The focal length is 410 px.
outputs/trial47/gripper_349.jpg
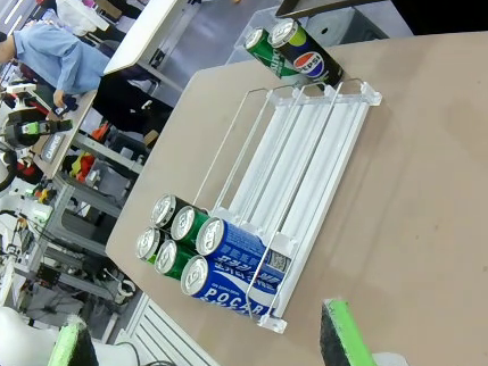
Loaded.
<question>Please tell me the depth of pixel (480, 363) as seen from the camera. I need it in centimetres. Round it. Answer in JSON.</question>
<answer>{"answer_cm": 34}</answer>
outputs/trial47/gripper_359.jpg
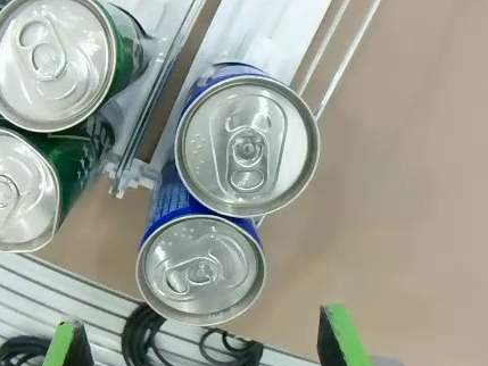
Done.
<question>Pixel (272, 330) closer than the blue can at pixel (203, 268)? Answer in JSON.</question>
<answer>{"answer": false}</answer>
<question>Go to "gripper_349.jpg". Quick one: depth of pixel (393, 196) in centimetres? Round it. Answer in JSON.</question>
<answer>{"answer_cm": 51}</answer>
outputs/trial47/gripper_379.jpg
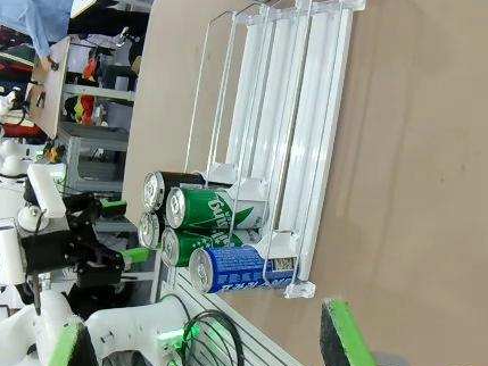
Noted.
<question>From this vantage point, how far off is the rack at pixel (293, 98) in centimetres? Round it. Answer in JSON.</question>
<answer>{"answer_cm": 55}</answer>
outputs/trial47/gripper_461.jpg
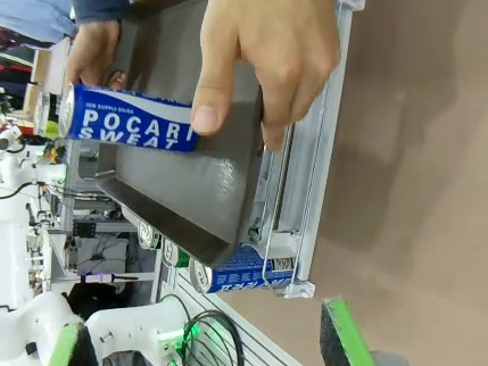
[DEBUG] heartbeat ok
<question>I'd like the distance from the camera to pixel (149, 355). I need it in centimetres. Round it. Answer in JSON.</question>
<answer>{"answer_cm": 99}</answer>
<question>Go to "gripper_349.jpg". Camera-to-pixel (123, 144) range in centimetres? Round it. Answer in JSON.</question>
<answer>{"answer_cm": 329}</answer>
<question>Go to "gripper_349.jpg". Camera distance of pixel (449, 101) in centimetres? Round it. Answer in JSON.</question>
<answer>{"answer_cm": 51}</answer>
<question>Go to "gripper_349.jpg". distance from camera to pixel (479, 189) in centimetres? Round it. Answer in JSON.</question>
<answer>{"answer_cm": 42}</answer>
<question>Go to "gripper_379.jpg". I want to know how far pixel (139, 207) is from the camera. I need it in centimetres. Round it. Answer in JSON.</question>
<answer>{"answer_cm": 99}</answer>
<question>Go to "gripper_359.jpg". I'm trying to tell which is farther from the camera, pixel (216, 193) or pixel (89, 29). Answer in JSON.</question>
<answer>{"answer": "pixel (216, 193)"}</answer>
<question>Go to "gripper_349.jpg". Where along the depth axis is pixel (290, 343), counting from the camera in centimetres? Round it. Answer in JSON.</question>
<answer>{"answer_cm": 52}</answer>
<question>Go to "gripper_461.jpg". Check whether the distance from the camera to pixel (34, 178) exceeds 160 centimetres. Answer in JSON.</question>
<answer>{"answer": true}</answer>
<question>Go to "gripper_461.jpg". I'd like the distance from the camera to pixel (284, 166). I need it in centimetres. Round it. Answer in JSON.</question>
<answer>{"answer_cm": 54}</answer>
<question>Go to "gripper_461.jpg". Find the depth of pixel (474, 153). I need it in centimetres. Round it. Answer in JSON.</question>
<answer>{"answer_cm": 35}</answer>
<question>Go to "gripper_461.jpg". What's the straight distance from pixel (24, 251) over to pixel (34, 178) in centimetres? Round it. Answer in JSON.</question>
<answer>{"answer_cm": 47}</answer>
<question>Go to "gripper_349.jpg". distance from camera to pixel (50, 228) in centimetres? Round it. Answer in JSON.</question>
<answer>{"answer_cm": 239}</answer>
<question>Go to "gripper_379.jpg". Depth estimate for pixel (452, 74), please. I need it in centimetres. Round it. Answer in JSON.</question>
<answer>{"answer_cm": 37}</answer>
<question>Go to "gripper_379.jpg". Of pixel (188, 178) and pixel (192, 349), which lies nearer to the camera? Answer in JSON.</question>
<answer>{"answer": "pixel (188, 178)"}</answer>
